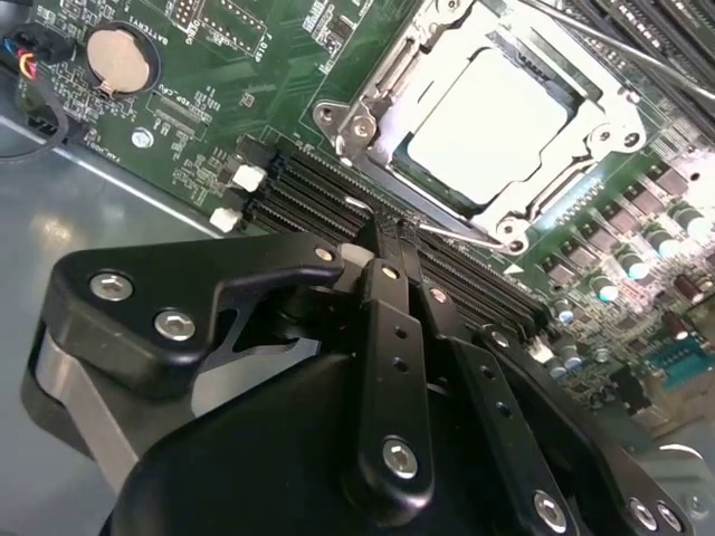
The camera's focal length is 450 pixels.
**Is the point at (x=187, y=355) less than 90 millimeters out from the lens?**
yes

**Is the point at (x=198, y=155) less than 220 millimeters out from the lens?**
yes

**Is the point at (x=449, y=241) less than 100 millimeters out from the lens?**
no

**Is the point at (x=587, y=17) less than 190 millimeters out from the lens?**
yes

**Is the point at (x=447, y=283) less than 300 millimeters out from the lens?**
yes

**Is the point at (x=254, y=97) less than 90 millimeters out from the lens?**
no

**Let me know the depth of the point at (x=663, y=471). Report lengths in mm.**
186 millimeters

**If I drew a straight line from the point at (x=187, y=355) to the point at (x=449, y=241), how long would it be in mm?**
137 millimeters

